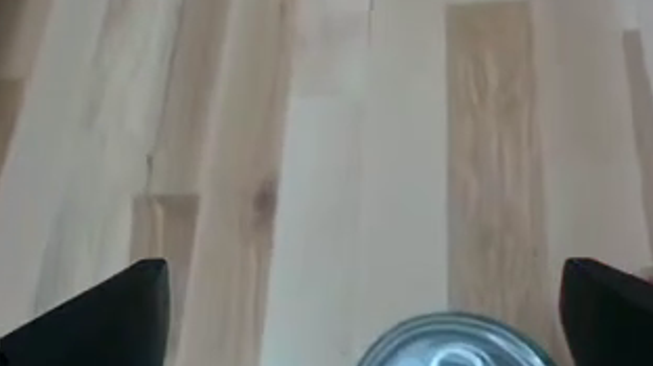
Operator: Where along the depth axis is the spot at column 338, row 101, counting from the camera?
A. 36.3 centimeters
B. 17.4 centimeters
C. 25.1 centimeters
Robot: A. 36.3 centimeters
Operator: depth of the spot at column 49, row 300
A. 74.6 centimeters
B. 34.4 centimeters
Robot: B. 34.4 centimeters
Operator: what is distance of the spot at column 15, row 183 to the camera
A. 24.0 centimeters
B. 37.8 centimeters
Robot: B. 37.8 centimeters
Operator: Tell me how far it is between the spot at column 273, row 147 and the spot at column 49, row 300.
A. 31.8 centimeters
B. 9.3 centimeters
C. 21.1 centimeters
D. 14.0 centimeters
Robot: D. 14.0 centimeters
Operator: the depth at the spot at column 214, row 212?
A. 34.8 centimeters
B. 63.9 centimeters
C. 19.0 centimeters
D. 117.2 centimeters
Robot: A. 34.8 centimeters
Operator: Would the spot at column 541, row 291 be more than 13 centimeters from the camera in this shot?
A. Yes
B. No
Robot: A. Yes
